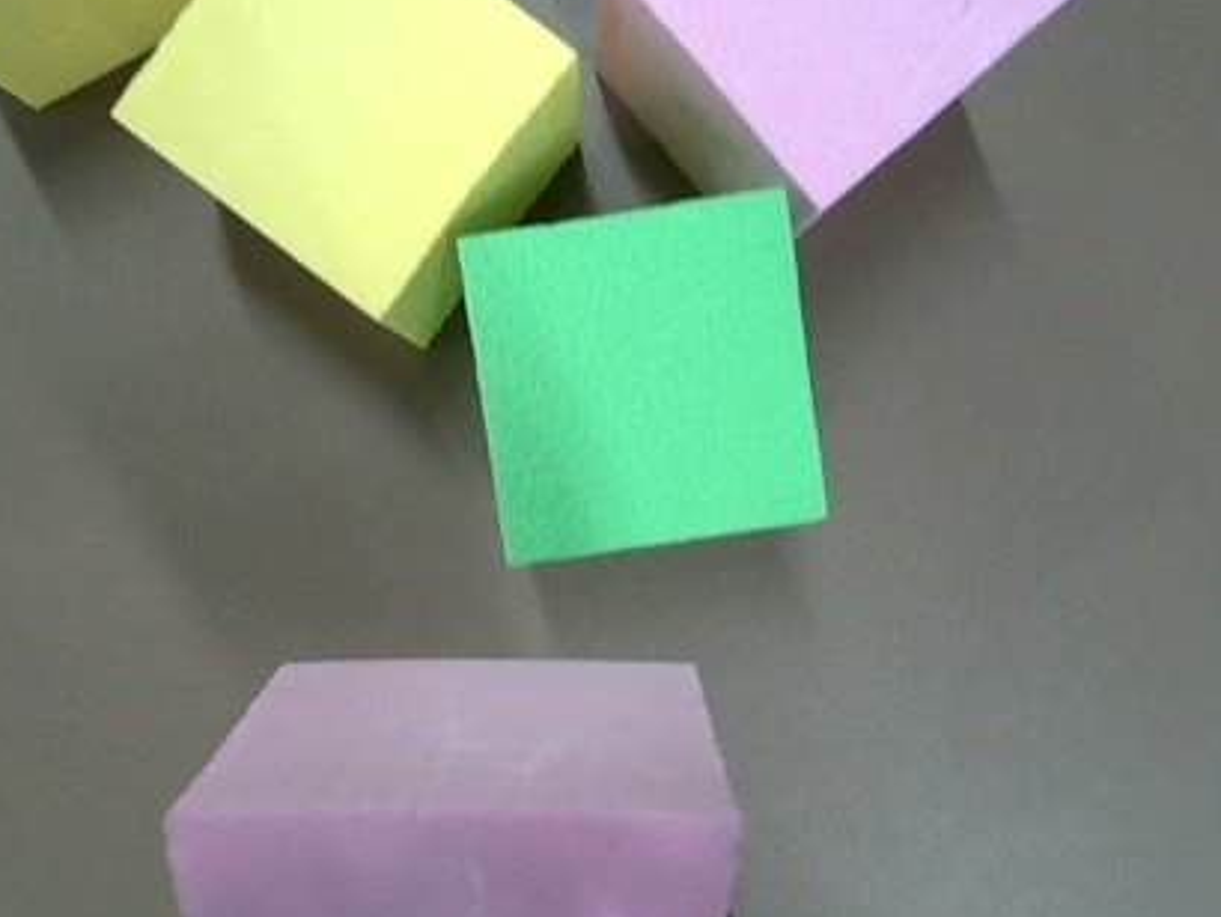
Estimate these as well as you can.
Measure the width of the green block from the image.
Approximately 58 mm
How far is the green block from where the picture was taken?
Approximately 208 mm
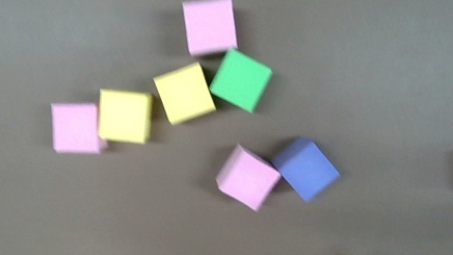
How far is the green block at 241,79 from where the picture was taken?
Approximately 518 mm
